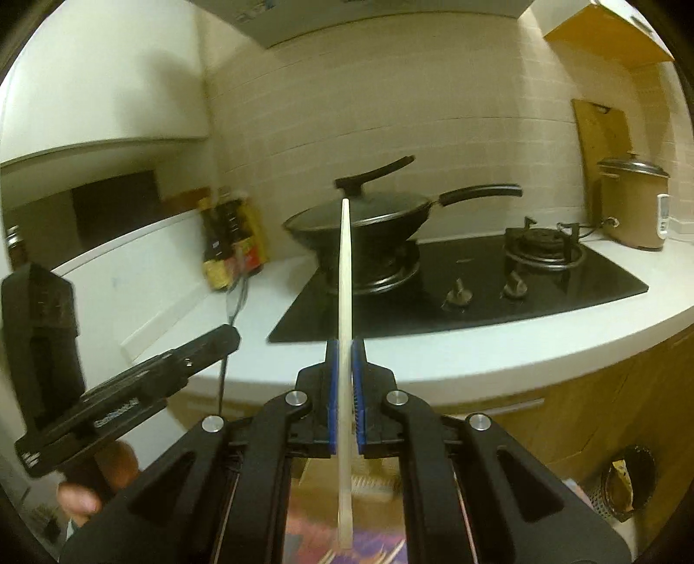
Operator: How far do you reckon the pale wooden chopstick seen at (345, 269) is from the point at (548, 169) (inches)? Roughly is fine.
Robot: around 35 inches
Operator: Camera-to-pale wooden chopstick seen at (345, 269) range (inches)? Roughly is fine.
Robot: around 6 inches
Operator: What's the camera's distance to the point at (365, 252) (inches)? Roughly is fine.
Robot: around 19 inches
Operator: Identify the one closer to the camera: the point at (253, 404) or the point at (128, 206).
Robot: the point at (253, 404)
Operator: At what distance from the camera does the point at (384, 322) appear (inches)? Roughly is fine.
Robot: around 16 inches
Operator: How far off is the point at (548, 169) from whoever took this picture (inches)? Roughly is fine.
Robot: around 24 inches
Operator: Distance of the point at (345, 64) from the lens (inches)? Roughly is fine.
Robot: around 24 inches
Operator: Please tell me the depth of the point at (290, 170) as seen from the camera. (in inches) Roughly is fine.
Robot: around 31 inches
